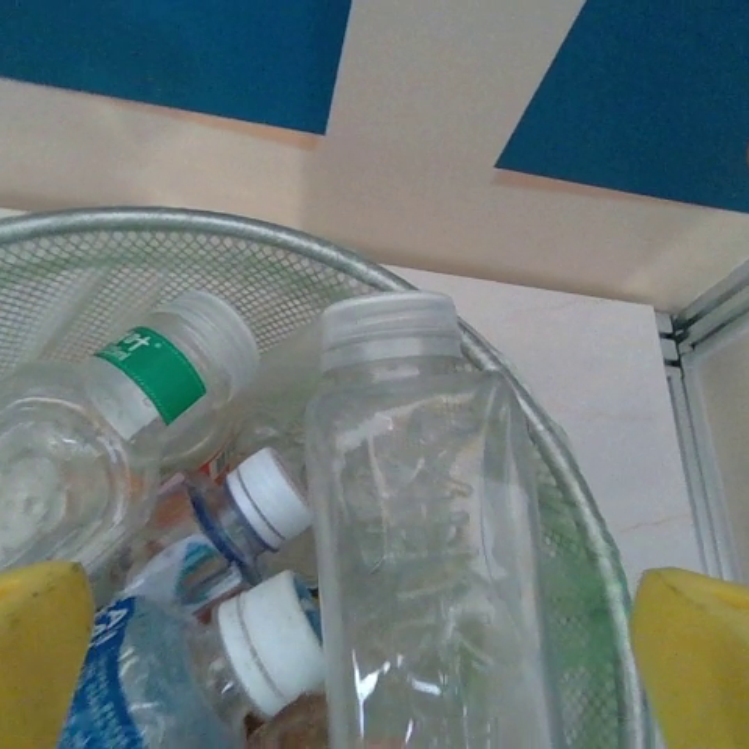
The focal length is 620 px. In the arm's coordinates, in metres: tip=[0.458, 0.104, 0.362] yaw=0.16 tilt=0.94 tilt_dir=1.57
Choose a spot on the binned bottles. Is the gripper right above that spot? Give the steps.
Binned bottles: at (426, 531)
Spot straight below the gripper: (302, 625)
Offset right in the picture ≈ 0.023 m
Offset up in the picture ≈ 0.018 m
Picture right, in the arm's axes = (cos(yaw), sin(yaw)) = (cos(0.16), sin(0.16)) = (0.987, 0.159)
Picture up, in the arm's axes = (-sin(yaw), cos(yaw)) = (-0.159, 0.987)
Move = offset right × picture right + offset up × picture up = 0.023 × (0.987, 0.159) + 0.018 × (-0.159, 0.987) = (0.020, 0.021) m
Target = tip + move = (0.458, 0.104) + (0.020, 0.021) = (0.478, 0.125) m
Distance to move = √(0.020² + 0.021²) = 0.029 m
Lined up (within 0.02 m)? 0.029 ≥ 0.02, so no
